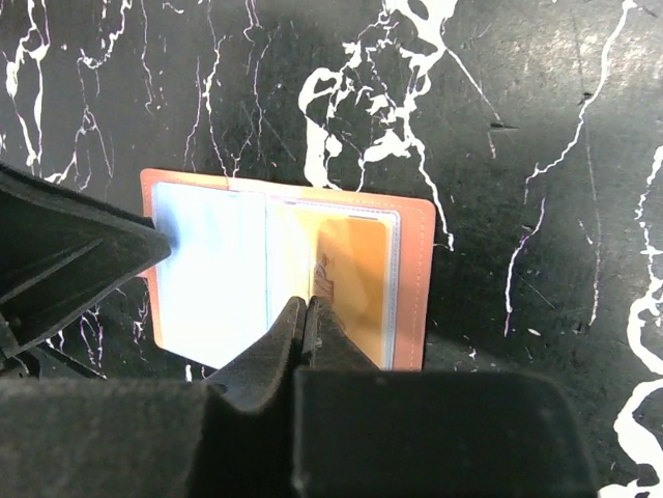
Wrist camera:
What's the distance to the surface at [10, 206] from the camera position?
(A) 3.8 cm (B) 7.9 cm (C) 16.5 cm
(C)

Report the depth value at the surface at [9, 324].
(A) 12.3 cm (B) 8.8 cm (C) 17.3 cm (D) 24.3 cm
(C)

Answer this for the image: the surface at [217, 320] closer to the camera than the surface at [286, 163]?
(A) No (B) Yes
(A)

